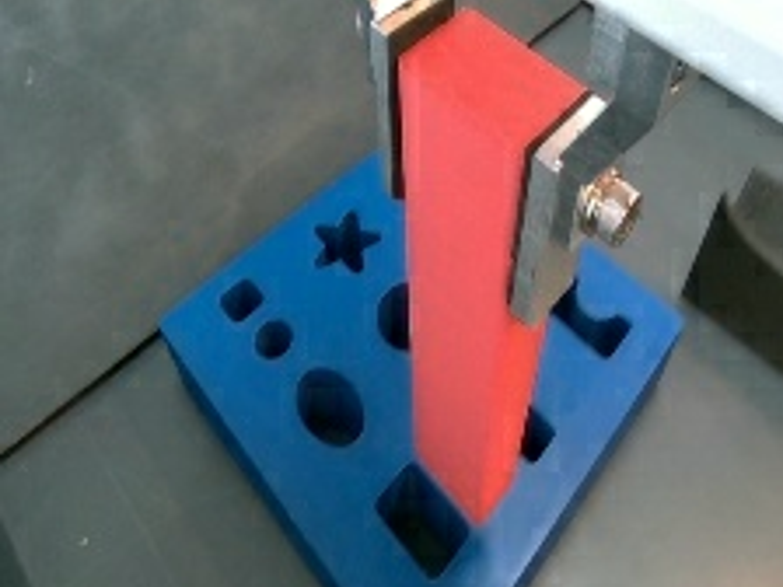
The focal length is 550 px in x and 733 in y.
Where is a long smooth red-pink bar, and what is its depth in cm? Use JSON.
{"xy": [473, 96], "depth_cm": 12.2}
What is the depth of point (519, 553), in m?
0.263
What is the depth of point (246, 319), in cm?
32.6
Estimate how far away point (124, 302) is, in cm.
36.5
